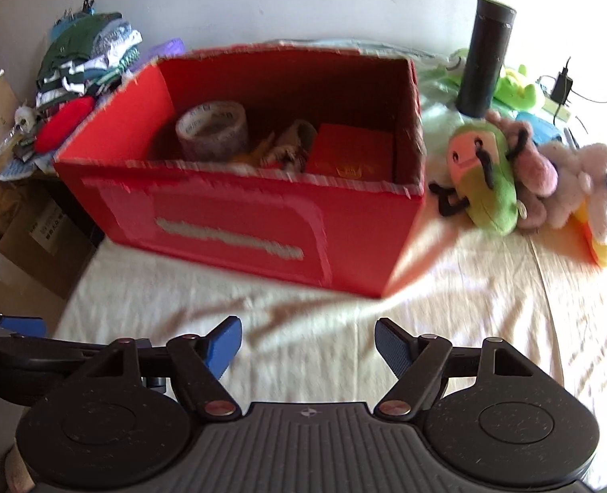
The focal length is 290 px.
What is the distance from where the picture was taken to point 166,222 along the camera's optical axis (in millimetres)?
219

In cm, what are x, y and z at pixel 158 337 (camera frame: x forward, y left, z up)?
(23.7, 13.1, -8.1)

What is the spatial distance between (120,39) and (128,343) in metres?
0.796

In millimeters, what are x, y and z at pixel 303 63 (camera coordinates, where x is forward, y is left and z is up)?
(267, 1, 189)

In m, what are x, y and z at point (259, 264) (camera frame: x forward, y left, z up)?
(0.242, 0.036, -0.015)

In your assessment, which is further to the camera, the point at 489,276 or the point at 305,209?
the point at 489,276

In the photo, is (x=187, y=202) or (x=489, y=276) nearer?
(x=187, y=202)

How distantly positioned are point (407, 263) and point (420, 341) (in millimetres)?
184

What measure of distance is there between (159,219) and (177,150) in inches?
7.81

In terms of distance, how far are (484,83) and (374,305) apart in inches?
15.25

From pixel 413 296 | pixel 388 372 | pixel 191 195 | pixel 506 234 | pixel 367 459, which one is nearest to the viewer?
pixel 367 459

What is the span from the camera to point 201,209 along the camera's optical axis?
0.192 m

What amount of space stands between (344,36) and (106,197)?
0.636 m

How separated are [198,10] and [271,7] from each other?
20.3 cm

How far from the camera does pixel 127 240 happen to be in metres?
0.277

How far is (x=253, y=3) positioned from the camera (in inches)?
21.04

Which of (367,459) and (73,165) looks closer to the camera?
(367,459)

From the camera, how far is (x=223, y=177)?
0.523 ft

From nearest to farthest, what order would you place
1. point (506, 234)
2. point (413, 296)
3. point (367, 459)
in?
point (367, 459)
point (413, 296)
point (506, 234)

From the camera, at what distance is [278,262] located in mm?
231

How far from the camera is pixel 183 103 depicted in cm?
34.0

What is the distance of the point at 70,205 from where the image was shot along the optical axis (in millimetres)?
799

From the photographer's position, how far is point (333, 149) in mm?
287
